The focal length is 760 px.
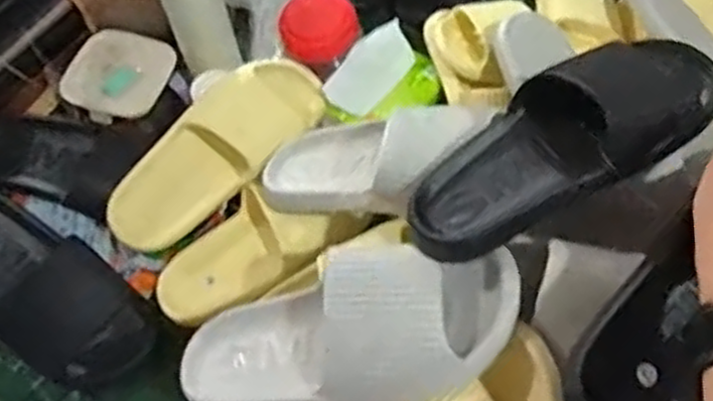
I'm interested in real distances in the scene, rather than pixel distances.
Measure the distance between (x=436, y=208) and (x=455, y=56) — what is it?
27.2 centimetres

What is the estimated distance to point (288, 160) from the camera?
2.493 feet

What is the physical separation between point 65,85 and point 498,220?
1.778 feet

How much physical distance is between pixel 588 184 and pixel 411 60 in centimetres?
33.7

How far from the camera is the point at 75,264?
771mm

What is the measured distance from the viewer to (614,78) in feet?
1.81

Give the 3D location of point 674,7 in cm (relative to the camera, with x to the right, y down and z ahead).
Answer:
(35.8, -21.6, 80.4)

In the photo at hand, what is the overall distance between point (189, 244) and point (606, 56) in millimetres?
462

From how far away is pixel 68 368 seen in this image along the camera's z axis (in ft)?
2.51

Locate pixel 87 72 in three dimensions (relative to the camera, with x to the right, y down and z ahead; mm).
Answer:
(-294, -145, 877)

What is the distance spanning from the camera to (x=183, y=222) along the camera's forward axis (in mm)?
800

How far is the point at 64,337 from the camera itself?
2.522ft

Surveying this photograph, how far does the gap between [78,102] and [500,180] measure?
506mm

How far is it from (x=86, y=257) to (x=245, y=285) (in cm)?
15.2

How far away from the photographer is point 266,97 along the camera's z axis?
2.615 feet

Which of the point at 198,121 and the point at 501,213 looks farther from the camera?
the point at 198,121

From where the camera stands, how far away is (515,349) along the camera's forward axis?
56.1 cm

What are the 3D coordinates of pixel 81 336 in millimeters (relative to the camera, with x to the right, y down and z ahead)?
(-256, 125, 772)

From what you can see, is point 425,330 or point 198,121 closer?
point 425,330

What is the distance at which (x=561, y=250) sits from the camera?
1.820 feet
